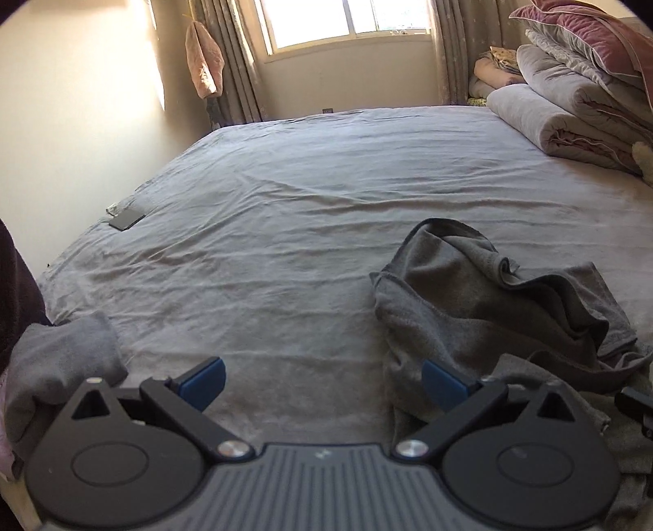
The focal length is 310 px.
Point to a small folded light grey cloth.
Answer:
(62,359)

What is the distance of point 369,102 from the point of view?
2.094 meters

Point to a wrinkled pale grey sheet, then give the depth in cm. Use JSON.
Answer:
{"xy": [310, 195], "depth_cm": 54.7}

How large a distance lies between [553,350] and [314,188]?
0.500 meters

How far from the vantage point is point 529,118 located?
2.049 ft

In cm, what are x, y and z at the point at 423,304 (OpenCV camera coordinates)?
(9.4, 1.6, 27.4)

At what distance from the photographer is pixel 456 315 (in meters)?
0.266

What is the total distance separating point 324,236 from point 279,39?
250.8 cm

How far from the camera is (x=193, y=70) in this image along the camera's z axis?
172.6 centimetres

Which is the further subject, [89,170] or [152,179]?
[89,170]

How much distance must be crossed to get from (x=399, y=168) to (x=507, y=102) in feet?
2.084

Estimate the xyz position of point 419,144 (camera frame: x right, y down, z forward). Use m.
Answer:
(0.257, -0.377, 0.717)

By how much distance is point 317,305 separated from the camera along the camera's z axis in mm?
327

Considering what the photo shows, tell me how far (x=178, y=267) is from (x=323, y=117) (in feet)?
3.731

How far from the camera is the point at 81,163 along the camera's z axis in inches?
46.31

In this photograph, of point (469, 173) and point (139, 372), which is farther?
point (469, 173)

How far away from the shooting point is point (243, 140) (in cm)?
115.4

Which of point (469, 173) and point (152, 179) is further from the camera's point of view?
point (152, 179)

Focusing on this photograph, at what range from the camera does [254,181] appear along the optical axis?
27.15 inches
